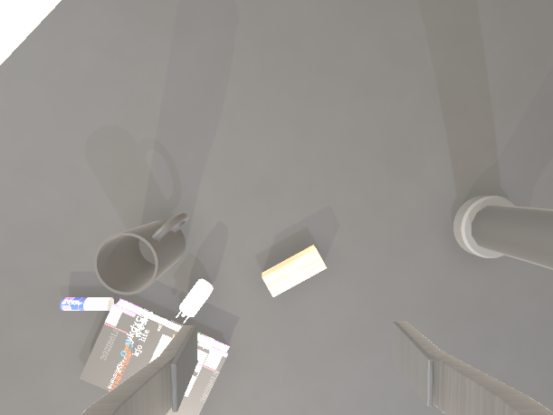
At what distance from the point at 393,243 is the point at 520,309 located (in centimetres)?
22.4

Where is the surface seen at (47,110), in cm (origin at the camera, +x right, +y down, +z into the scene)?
(-31.7, -13.4, 39.0)

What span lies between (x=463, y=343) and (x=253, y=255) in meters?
0.348

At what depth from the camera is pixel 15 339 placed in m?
0.413

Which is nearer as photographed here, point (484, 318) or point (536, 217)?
point (536, 217)

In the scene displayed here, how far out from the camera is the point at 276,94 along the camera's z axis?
400 millimetres

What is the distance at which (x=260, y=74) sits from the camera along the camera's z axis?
0.397 metres

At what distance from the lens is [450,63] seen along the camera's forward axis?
15.98 inches

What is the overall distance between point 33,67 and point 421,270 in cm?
62.0

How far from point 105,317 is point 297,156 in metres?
0.365

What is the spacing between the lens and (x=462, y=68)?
40.7 centimetres

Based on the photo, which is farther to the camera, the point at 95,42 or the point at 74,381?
the point at 74,381

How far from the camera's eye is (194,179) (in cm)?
40.5

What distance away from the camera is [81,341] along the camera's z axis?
41.7cm

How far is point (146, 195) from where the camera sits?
40.4 centimetres

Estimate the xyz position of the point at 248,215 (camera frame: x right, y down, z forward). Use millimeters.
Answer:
(-41, 11, 412)

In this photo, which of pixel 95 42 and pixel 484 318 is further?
pixel 484 318
